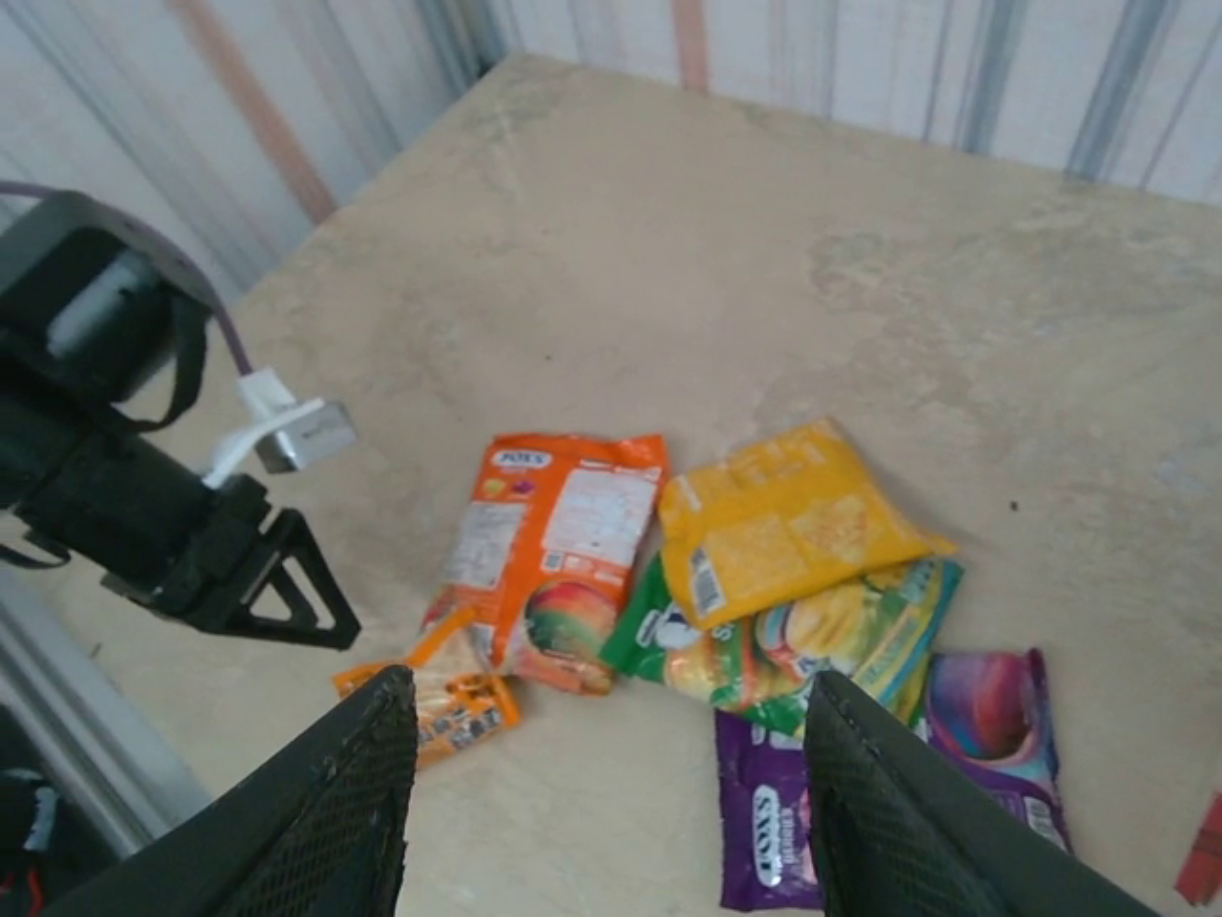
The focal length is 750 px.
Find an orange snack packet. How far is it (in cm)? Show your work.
Pixel: (562, 505)
Edges: (512, 672), (574, 436)
Span in pixels = √((574 − 512)² + (672 − 436)²) = 244 px
Physical span ≈ 16.3 cm
Depth = focal length × physical span ÷ span in pixels = 750 × 16.3 ÷ 244 = 50.1 cm
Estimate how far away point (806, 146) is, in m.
0.653
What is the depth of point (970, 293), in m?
0.532
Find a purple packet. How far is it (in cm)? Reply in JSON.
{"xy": [760, 765], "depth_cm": 38.2}
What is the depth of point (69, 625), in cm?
54.5
